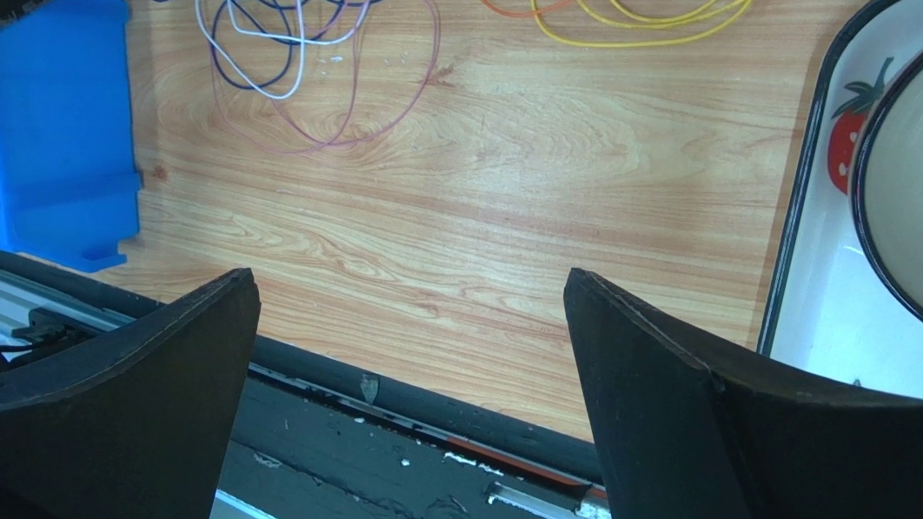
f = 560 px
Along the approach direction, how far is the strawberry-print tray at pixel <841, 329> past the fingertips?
4.1 cm

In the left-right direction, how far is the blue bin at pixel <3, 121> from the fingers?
Left 27.2 cm

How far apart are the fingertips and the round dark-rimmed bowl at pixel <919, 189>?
21.8 cm

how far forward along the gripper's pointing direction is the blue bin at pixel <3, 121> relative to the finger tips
20.2 cm

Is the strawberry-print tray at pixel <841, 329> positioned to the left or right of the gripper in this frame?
Right

